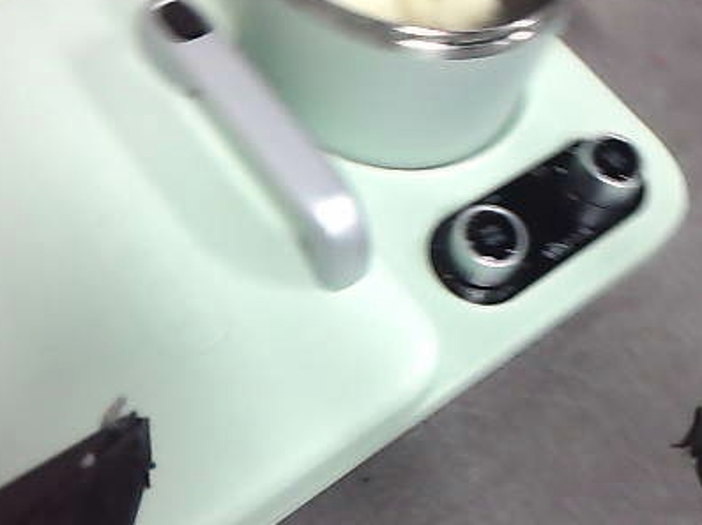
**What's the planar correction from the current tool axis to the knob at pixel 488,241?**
Right: 2.7cm, down: 5.4cm

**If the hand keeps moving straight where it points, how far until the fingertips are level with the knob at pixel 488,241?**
Around 23.3cm

